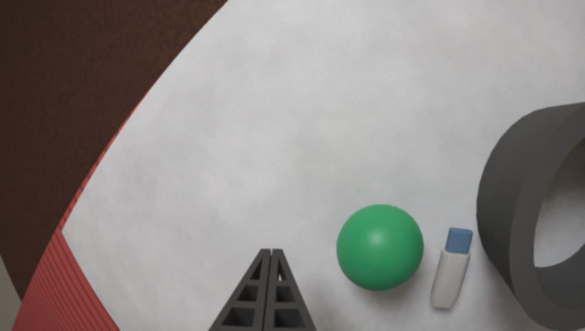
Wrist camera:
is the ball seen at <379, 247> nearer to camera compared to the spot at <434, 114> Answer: yep
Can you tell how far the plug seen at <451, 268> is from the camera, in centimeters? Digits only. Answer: 12.8
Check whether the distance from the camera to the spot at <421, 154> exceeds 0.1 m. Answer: yep
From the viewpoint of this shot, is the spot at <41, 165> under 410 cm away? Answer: yep
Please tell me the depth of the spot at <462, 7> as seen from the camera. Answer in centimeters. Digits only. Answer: 12.1
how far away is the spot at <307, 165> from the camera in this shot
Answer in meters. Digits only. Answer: 0.155
